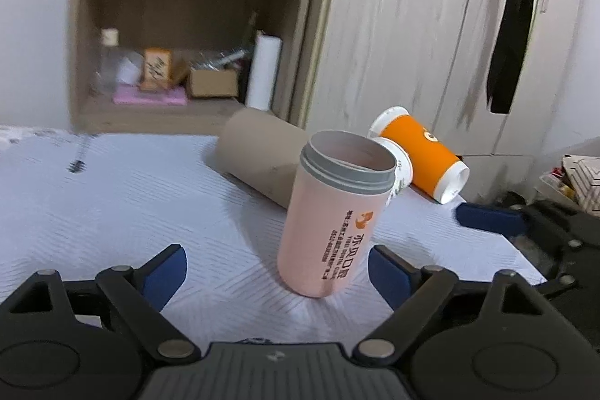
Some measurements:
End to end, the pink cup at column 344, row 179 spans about 5 inches.
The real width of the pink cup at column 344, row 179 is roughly 2 inches.
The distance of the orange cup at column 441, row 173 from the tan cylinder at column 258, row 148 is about 9 inches.
